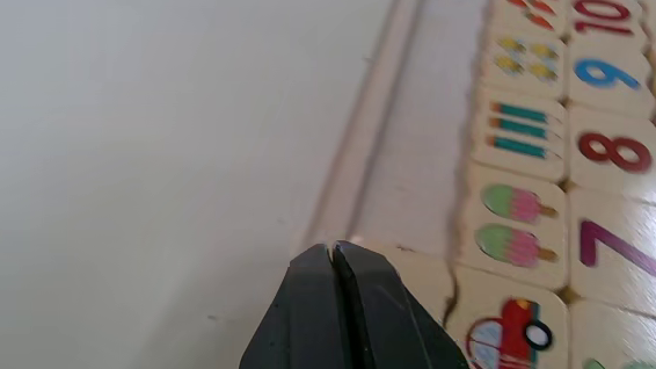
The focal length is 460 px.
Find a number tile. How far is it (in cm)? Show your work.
Location: (512, 219)
Opposite edges: (463, 214), (565, 239)
Size in the image = sqrt((565 - 463)^2 + (239 - 214)^2) = 105 px
Real size: about 2.7 cm
Depth = focal length * real size / size in the image = 460 * 2.7 / 105 = 11.8 cm
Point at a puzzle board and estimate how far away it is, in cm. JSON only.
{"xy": [496, 165], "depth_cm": 13.4}
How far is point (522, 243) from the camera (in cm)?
11.9
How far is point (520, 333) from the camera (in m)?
0.10
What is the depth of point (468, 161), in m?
0.14
